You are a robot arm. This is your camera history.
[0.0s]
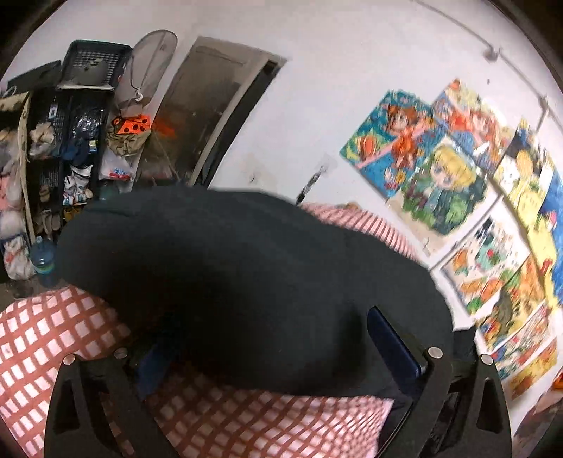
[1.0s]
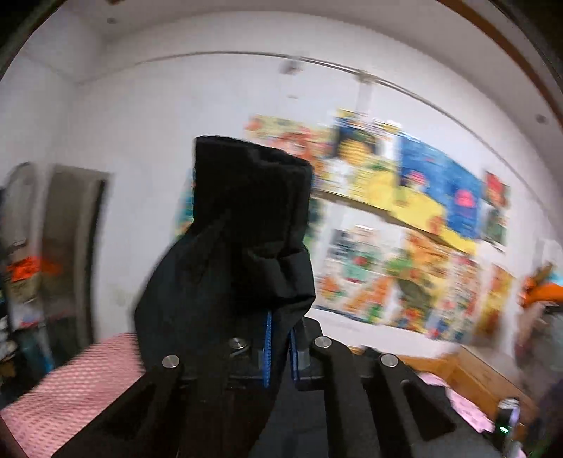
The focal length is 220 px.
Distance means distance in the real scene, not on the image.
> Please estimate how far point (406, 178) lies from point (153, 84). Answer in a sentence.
The distance is about 128.8 cm.
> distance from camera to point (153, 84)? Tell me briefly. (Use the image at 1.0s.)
Somewhere near 77.1 cm.
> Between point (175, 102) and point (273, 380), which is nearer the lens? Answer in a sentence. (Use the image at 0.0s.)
Point (273, 380) is nearer.
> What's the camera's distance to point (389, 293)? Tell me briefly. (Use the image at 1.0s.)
70.0 cm.
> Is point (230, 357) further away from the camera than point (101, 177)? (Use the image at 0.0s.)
no
